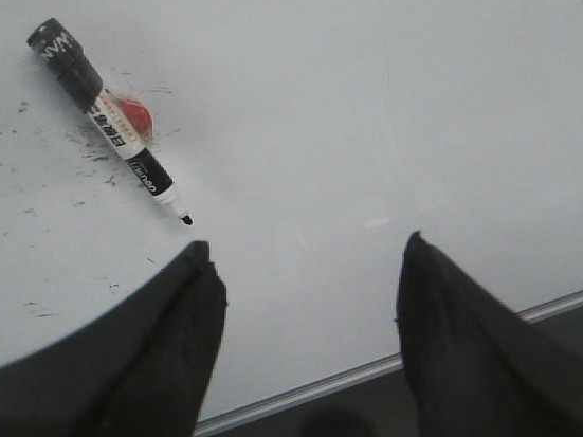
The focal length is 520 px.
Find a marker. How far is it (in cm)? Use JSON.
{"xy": [51, 40], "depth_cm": 26.2}
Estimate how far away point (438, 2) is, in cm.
33.5
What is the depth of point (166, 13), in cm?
29.5
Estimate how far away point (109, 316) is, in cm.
8.3
